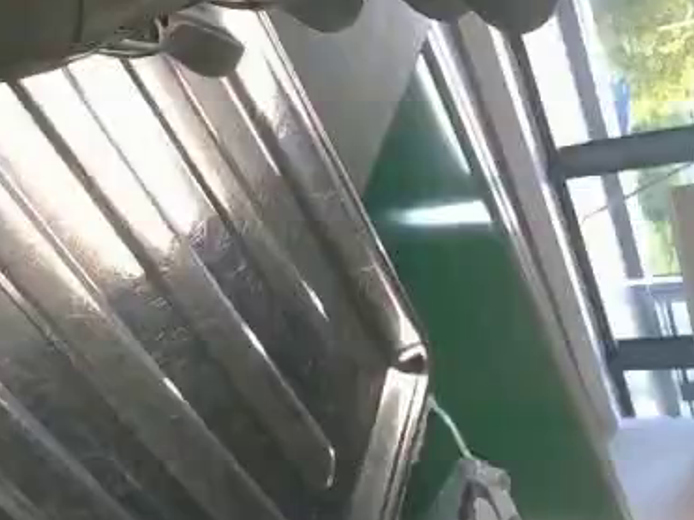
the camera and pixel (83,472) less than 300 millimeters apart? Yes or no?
yes
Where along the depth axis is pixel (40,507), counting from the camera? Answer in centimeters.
About 16.8 centimeters from the camera.
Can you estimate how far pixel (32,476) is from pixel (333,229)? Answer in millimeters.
About 140 millimeters apart.
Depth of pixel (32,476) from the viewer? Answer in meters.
Maybe 0.169 meters.
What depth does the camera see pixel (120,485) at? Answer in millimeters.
189 millimeters, roughly.
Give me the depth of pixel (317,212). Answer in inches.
Its depth is about 10.9 inches.
